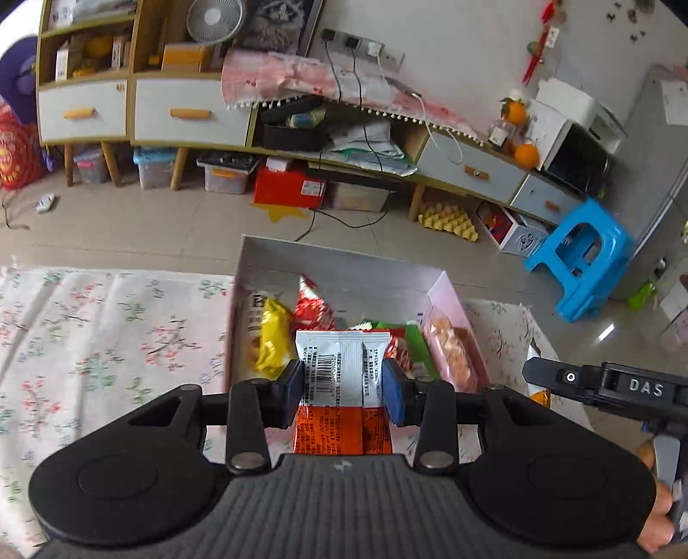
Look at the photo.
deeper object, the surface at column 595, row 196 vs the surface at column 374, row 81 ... the surface at column 595, row 196
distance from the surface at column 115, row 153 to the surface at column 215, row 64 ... 444 mm
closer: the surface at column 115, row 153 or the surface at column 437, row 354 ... the surface at column 437, row 354
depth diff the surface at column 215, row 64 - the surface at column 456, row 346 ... 437 mm
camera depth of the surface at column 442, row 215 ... 1257 mm
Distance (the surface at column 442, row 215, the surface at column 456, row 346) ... 1092 mm
